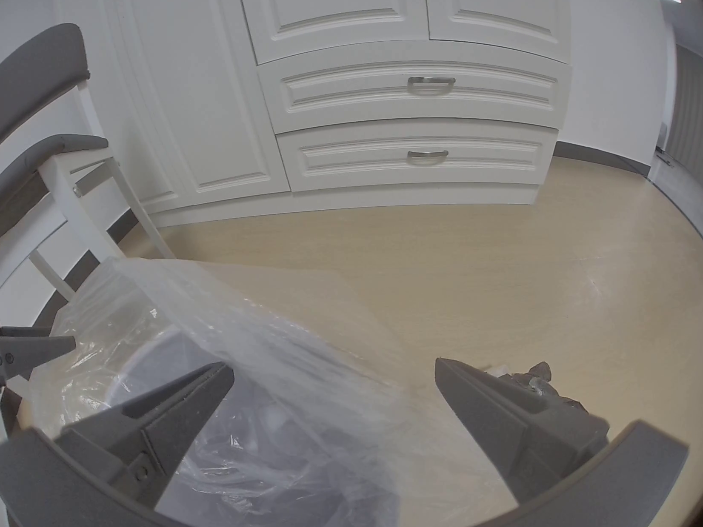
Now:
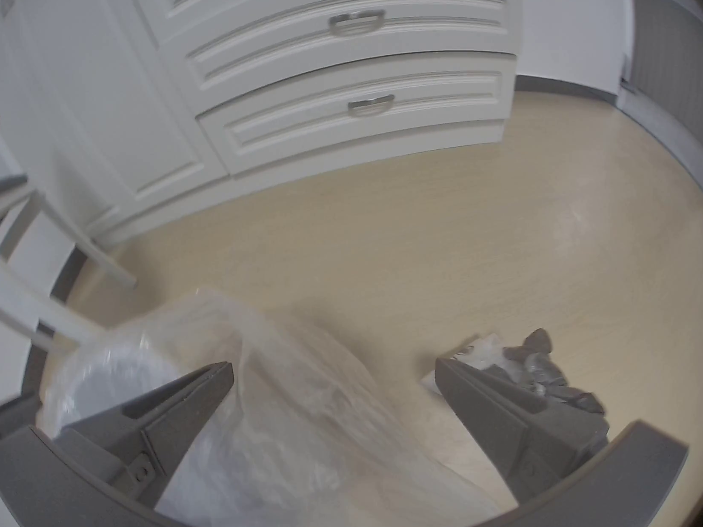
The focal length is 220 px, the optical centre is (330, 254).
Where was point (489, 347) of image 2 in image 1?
[499, 373]
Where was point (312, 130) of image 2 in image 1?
[373, 169]
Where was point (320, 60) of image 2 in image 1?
[393, 112]
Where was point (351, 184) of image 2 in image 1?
[397, 222]
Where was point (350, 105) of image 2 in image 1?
[409, 153]
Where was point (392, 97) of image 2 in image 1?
[446, 153]
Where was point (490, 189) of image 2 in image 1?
[518, 246]
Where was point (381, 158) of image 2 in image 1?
[426, 203]
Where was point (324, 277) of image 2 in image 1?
[367, 297]
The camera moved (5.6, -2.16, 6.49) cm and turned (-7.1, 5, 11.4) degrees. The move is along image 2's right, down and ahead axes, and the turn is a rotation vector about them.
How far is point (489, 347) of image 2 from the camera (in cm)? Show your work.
Match in image 1: (499, 373)
Lens distortion: too large to triangulate
Depth ~ 21.4 cm
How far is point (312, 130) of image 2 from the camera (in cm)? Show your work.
Match in image 1: (373, 169)
Lens distortion: too large to triangulate
Depth ~ 48.6 cm
